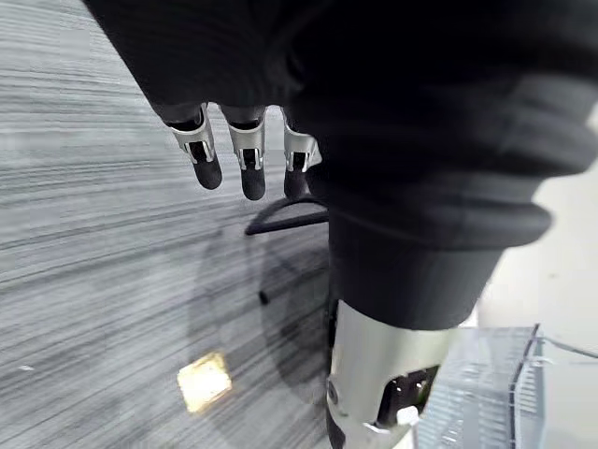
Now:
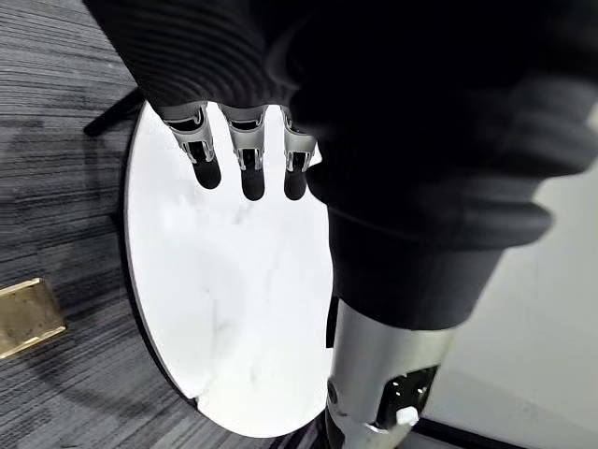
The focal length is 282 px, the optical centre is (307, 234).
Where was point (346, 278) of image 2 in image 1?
on the gripper
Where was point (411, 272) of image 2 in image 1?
on the gripper
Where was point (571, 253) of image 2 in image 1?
out of view
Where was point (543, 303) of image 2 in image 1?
out of view
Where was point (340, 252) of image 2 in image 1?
on the gripper
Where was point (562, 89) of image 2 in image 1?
on the gripper
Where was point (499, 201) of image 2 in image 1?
on the gripper
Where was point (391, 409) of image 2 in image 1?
on the gripper
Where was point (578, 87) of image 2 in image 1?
on the gripper
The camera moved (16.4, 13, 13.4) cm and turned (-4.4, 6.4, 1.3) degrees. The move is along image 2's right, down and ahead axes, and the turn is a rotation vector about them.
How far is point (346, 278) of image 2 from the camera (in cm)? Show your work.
Same point in image 1: it moves with the camera, so can't triangulate
Depth by eye ≈ 6.7 cm
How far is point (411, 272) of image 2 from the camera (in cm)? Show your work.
Same point in image 1: it moves with the camera, so can't triangulate
Depth by eye ≈ 5.5 cm
